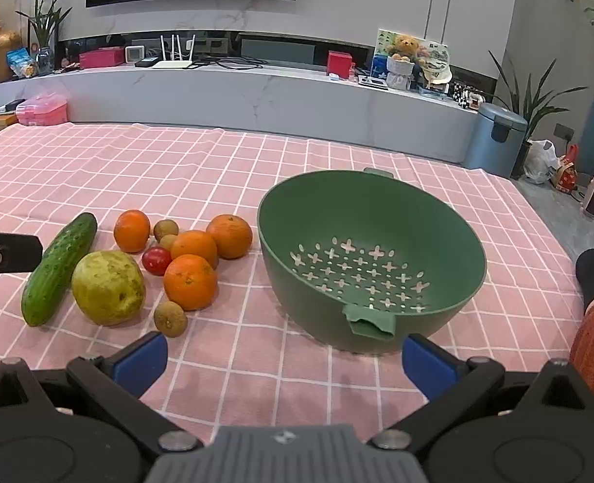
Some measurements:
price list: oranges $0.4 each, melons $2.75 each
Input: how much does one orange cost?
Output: $0.4
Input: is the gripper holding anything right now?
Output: no, it's empty
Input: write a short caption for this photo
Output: a robot gripper faces a table with a pink checked cloth, some fruit and veg, and a green basket.
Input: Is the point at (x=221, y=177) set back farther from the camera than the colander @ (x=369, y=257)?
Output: yes
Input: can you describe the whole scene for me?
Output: a table covered in a pink and white checked cloth has a cluster of fruit and veg on the left and an empty dark green strainer bowl on the right. behind it is a long pale counter with a router, cables, a teddy bear and other odds and ends. there are some potted plants and a grey bin in the background too.
